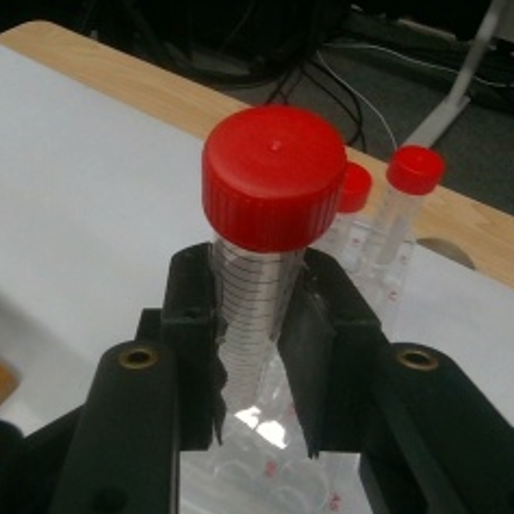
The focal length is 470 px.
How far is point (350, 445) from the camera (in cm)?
8.1
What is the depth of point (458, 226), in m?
0.37
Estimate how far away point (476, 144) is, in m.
1.42
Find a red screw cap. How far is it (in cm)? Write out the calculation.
Location: (415, 165)
Edges: (392, 159), (437, 181)
Span in the image = sqrt((437 - 392)^2 + (181 - 159)^2) = 50 px
Physical span ≈ 1.9 cm
Depth = focal length * physical span / span in the image = 470 * 1.9 / 50 = 17.9 cm
